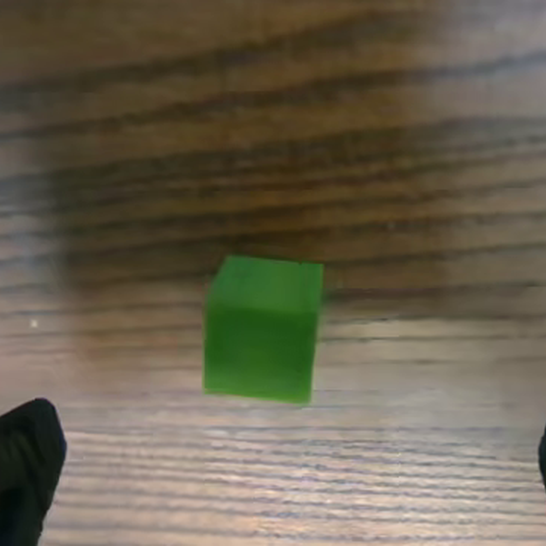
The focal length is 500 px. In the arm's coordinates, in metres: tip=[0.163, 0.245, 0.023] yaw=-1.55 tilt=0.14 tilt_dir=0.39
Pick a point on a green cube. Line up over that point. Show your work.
Green cube: pixel (263, 328)
Where the gripper would land: (305, 385)
Offset right in the picture ≈ -0.010 m
Offset up in the picture ≈ 0.014 m
Picture right, in the arm's axes = (cos(yaw), sin(yaw)) = (cos(-1.55), sin(-1.55)) = (0.021, -1.000)
Picture up, in the arm's axes = (-sin(yaw), cos(yaw)) = (1.000, 0.021)
Move = offset right * picture right + offset up * picture up = -0.010 * (0.021, -1.000) + 0.014 * (1.000, 0.021) = (0.014, 0.010) m
Goal = tip + move = (0.163, 0.245) + (0.014, 0.010) = (0.177, 0.255) m
Length of the move = sqrt(0.014^2 + 0.010^2) = 0.017 m
Lined up already (within 0.02 m)? 0.017 < 0.02, so yes
